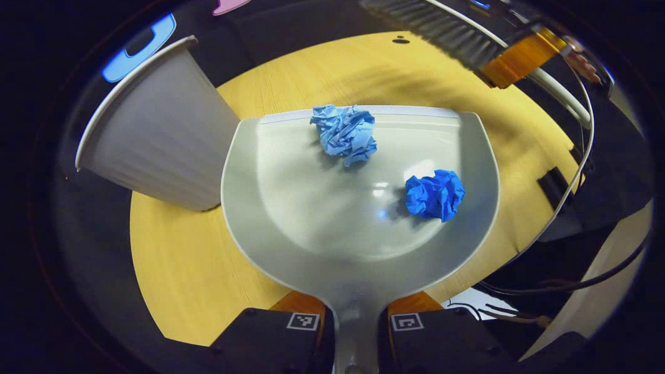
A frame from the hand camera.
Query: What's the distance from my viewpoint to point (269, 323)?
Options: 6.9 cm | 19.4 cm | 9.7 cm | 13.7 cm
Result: 6.9 cm
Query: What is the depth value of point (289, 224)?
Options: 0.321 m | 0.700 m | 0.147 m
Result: 0.147 m
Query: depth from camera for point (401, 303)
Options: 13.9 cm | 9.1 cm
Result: 9.1 cm
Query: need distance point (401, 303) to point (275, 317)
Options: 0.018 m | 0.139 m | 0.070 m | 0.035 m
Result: 0.070 m
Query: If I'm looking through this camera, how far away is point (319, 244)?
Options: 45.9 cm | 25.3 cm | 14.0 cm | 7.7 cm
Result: 14.0 cm
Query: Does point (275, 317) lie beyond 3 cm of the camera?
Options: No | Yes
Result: Yes
